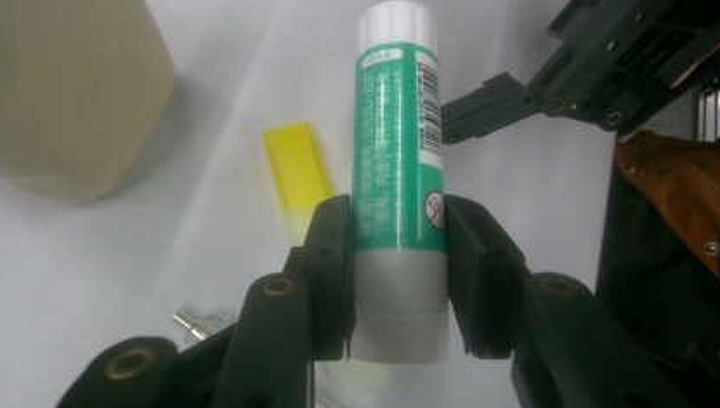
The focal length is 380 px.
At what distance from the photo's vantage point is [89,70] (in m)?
0.119

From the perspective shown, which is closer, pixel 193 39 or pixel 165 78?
pixel 165 78

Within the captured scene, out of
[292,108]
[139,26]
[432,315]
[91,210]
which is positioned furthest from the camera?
[292,108]

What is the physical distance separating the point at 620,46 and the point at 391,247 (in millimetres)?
105

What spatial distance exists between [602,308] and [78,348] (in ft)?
0.585

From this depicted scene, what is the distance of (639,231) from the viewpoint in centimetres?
29.2

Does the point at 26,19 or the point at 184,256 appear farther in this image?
the point at 184,256

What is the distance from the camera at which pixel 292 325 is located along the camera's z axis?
61mm

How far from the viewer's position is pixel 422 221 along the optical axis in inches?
3.55

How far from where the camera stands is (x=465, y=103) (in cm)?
14.7

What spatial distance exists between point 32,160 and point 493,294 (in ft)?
0.454

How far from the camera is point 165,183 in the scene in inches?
6.70

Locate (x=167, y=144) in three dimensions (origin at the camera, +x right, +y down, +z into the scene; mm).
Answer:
(-90, -27, 175)

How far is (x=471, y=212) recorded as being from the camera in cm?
9.2

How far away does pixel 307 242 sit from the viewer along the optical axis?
83 mm

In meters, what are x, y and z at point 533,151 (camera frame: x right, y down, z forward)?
(0.097, -0.029, 0.210)

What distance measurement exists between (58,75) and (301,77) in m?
0.109

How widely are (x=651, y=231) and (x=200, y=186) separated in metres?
0.325

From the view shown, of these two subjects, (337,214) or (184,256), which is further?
(184,256)

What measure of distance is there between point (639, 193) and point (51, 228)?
39.5 cm

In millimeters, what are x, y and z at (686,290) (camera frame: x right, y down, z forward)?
(233, 62, 266)

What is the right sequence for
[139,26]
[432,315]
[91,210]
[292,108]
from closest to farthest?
[432,315]
[139,26]
[91,210]
[292,108]

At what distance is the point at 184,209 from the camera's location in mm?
169
